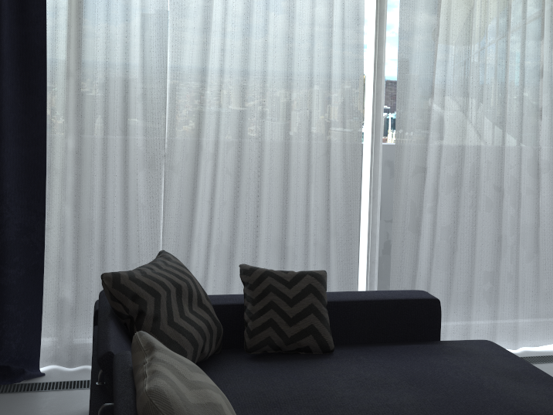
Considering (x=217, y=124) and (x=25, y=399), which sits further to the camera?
(x=217, y=124)

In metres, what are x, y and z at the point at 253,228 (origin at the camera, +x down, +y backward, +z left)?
(0.11, -3.77, 0.13)

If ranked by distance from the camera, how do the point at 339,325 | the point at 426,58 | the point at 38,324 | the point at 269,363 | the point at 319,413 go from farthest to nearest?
the point at 426,58, the point at 38,324, the point at 339,325, the point at 269,363, the point at 319,413

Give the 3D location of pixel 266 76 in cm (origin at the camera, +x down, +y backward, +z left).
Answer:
(-71, -367, 6)

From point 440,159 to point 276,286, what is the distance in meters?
1.40

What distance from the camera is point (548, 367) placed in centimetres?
397

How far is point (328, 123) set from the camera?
376cm

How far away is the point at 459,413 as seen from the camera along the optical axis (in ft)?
8.40

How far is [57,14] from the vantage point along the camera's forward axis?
3367 mm

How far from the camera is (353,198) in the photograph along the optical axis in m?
3.90

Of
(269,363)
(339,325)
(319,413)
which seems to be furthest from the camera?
(339,325)

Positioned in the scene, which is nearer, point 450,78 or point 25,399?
point 25,399

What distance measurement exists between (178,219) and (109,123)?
0.63 meters

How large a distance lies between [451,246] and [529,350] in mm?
840

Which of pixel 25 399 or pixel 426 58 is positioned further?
pixel 426 58

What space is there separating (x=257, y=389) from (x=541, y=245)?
2.35 metres

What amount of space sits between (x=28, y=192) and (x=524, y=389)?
2437mm

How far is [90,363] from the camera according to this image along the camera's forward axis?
145 inches

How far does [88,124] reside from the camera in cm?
350

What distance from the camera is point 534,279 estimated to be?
13.7ft

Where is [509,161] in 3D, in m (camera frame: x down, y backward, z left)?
(-0.27, -4.09, -1.39)

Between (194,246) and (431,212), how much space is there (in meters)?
1.37

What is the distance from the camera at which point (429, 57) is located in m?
3.80
